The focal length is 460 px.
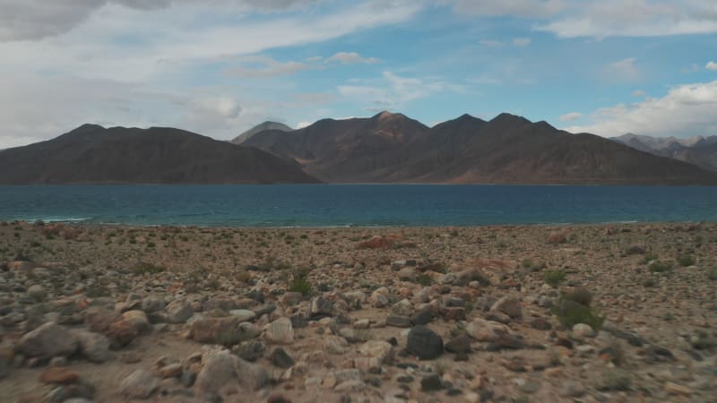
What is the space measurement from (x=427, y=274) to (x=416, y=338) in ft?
19.4

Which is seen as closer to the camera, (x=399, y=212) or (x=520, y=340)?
(x=520, y=340)

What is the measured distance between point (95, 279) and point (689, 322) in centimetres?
1198

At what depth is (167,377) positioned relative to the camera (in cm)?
463

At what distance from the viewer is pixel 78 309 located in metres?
6.47

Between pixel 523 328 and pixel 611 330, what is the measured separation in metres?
1.25

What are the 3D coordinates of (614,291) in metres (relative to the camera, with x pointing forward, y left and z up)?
(9.98, -5.52, -1.94)

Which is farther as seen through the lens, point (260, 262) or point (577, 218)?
point (577, 218)

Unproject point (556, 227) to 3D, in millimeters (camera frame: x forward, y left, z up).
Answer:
(33219, -14185, -1898)

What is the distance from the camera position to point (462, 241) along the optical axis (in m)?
23.1

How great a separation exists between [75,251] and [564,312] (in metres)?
17.4

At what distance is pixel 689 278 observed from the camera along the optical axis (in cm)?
1130

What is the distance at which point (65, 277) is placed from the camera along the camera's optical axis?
35.6 feet

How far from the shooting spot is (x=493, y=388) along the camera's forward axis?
16.2 ft

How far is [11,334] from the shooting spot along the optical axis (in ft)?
17.1

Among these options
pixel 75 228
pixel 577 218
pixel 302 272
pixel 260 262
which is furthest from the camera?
pixel 577 218

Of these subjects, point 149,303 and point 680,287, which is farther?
point 680,287

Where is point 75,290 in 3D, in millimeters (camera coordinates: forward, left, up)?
(8859, 5413, -1707)

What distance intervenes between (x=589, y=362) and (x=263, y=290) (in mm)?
6141

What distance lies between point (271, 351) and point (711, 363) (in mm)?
5446

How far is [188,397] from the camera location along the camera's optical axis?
436 cm

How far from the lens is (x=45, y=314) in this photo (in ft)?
20.0

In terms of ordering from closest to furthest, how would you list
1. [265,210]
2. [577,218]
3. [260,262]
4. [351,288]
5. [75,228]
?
[351,288] → [260,262] → [75,228] → [577,218] → [265,210]
